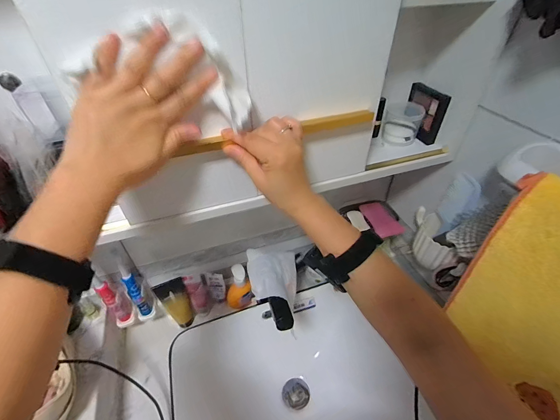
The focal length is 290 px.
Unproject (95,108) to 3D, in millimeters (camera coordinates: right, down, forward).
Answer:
(-160, -89, 252)

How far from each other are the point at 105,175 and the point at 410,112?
0.49 metres

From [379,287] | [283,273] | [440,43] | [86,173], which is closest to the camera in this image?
[86,173]

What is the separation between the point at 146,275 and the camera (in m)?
0.61

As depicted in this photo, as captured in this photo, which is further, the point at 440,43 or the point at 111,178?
the point at 440,43

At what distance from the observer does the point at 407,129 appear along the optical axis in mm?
500

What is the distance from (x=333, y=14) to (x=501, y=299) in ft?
1.42

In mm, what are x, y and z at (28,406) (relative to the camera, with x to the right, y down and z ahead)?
(-169, 131, 194)

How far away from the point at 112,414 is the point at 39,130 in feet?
1.59

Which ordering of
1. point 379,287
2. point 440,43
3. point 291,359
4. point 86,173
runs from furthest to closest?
point 291,359, point 440,43, point 379,287, point 86,173

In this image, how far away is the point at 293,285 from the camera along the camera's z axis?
0.58 m

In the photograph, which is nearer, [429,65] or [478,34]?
[478,34]

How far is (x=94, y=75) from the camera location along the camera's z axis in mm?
247

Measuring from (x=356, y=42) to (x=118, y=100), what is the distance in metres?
0.28

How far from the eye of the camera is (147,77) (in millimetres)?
261

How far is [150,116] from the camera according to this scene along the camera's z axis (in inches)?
10.71

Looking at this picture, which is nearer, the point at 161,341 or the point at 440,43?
the point at 440,43

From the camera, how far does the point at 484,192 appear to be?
17.11 inches

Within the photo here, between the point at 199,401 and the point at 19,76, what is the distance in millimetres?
570

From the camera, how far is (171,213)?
395mm

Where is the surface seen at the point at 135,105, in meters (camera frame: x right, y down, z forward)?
(-0.132, -0.095, 0.263)

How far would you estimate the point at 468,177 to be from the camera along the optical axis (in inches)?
17.82

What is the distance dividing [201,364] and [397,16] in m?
0.65
